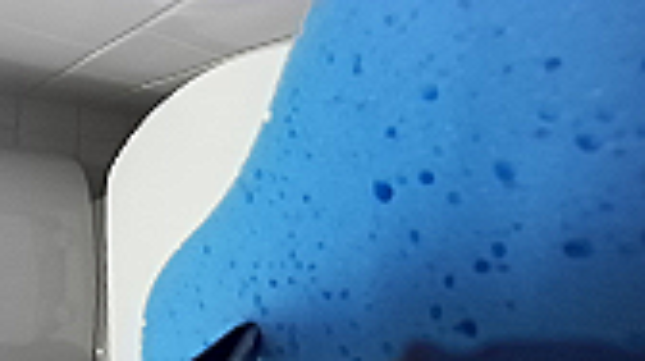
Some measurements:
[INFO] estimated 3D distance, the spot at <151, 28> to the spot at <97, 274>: 25.3 cm
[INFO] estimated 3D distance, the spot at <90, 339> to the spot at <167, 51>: 29.6 cm
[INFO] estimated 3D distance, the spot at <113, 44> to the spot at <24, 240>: 20.2 cm
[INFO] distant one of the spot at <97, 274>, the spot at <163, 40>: The spot at <97, 274>
